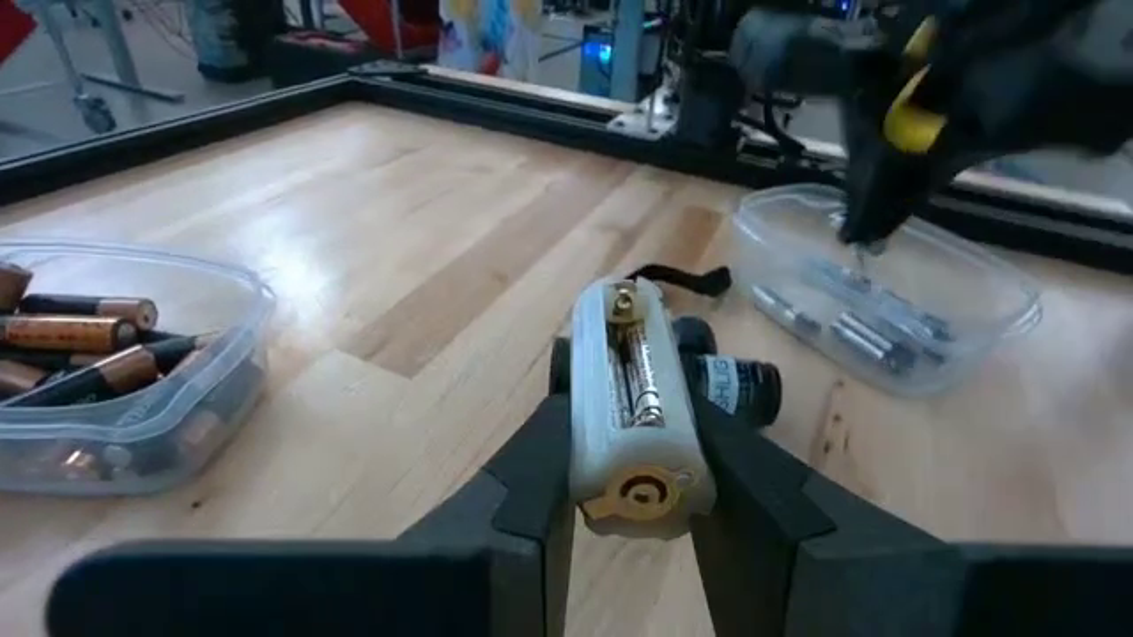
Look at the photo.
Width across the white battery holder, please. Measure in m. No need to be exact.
0.02 metres
